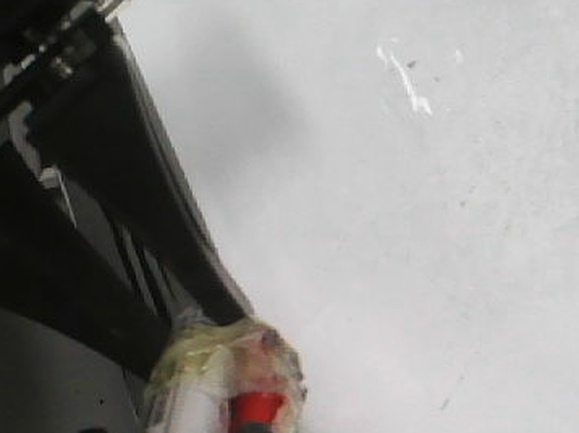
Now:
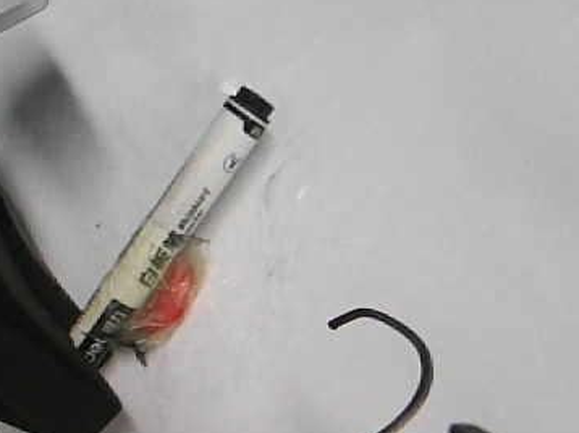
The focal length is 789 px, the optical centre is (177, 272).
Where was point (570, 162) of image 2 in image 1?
out of view
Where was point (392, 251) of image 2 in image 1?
out of view
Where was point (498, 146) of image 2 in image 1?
out of view
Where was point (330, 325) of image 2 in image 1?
out of view
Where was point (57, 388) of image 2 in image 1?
moved
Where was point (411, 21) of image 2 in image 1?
out of view
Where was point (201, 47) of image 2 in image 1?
out of view
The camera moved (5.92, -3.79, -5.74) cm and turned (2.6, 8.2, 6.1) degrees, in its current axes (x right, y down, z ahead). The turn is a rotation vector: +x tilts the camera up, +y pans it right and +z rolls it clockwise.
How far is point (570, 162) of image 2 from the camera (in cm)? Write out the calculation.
In image 1: out of view, so can't triangulate
Depth by eye ≈ 21.7 cm
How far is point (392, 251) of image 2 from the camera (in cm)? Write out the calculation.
In image 1: out of view, so can't triangulate
Depth by eye ≈ 24.0 cm
